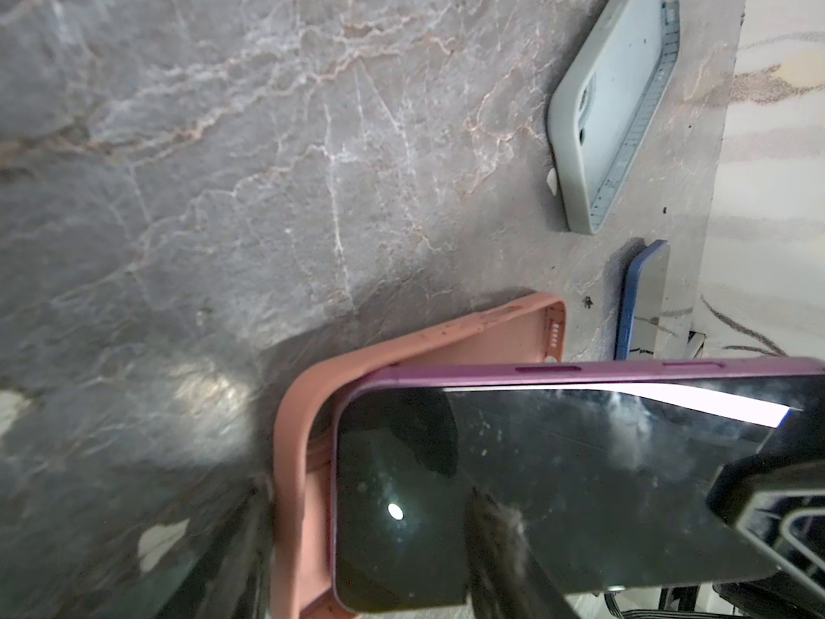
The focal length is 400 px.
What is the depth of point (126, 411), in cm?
7.3
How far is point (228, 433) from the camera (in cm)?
8.8
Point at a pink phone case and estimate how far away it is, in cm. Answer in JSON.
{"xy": [635, 371], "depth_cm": 10.6}
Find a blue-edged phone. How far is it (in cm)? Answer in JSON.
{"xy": [639, 324], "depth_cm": 27.9}
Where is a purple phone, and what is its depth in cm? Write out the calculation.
Pixel: (607, 445)
Opposite edges: (591, 363), (596, 590)
Size in the image = √((596 − 591)² + (590 − 363)²) = 227 px
Actual size ≈ 6.5 cm
Distance = focal length × actual size / size in the image = 400 × 6.5 / 227 = 11.5 cm
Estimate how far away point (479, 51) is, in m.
0.127
